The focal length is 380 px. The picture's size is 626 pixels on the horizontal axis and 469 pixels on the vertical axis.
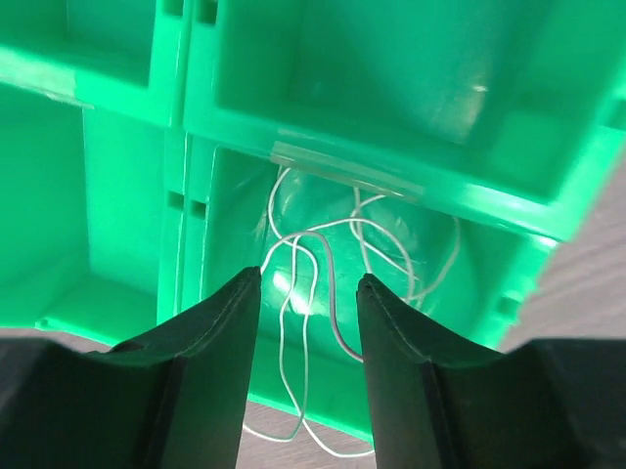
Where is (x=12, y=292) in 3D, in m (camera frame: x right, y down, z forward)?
(-0.166, 0.032, 0.208)

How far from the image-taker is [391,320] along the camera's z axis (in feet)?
0.313

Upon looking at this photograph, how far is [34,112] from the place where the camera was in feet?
0.623

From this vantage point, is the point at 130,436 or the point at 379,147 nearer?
the point at 130,436

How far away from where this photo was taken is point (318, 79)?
0.596 feet

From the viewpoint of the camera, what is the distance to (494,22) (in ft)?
0.520

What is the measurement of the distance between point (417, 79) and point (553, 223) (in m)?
0.098

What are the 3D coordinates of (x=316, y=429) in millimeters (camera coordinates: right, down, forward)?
(1, 147, 286)

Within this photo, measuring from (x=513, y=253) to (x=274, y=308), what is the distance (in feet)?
0.520

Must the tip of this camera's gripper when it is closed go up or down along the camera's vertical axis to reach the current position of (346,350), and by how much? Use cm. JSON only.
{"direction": "down", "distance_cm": 5.6}

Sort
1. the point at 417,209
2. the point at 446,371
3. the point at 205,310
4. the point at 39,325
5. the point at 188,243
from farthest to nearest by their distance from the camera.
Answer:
the point at 39,325
the point at 417,209
the point at 188,243
the point at 205,310
the point at 446,371

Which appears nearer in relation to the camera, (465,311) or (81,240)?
(465,311)

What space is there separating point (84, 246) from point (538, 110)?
0.872 feet

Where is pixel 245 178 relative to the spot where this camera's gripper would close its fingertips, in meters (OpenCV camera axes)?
(-0.026, -0.041, 0.009)

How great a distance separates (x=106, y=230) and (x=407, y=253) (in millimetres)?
192

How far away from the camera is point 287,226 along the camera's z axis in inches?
8.62

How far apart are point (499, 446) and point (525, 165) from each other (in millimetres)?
105

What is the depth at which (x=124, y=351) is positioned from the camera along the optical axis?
7.2 cm

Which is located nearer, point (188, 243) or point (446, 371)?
point (446, 371)

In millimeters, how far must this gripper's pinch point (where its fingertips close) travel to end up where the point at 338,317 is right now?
97

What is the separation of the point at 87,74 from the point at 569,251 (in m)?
0.222

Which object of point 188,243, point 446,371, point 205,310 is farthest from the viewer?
point 188,243

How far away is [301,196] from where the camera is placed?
0.210m

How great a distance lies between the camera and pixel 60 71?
0.122m

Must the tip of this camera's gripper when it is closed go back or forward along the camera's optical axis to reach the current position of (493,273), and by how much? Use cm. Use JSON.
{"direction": "back", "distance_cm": 1.8}

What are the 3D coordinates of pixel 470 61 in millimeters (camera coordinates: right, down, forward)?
(68, -75, 165)

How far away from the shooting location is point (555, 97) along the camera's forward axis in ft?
0.402
